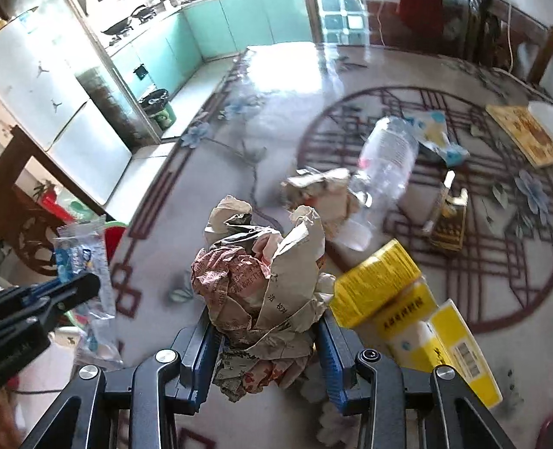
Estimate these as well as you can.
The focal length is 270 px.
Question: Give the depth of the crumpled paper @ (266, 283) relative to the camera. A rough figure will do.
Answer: Roughly 10 centimeters

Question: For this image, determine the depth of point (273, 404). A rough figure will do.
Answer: Roughly 21 centimeters

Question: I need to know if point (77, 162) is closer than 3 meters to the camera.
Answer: Yes

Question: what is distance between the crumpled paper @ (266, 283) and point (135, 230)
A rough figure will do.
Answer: Roughly 33 centimeters

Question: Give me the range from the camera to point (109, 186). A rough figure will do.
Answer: Roughly 160 centimeters

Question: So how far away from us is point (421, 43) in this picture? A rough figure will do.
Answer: Roughly 79 centimeters

